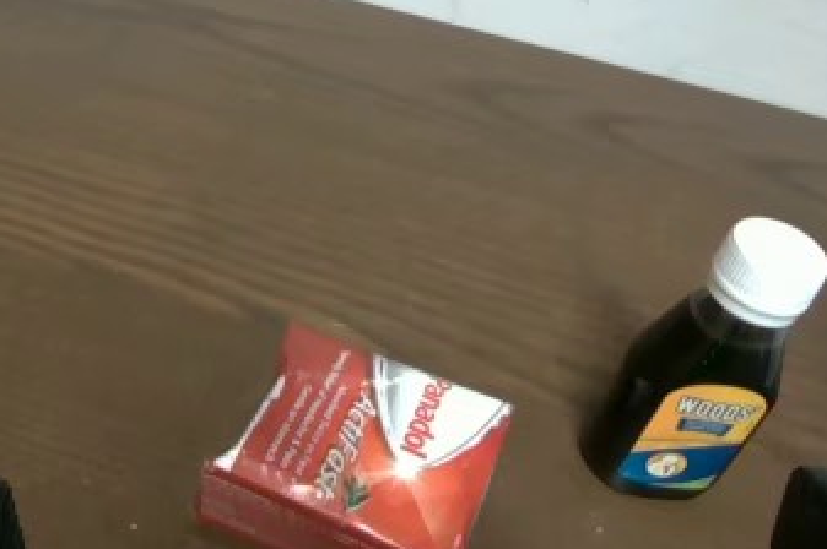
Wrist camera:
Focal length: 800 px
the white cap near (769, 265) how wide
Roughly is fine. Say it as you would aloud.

Three centimetres

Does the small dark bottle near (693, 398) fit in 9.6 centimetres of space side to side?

Yes

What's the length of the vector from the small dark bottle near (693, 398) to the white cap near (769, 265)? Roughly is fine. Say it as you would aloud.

Five centimetres

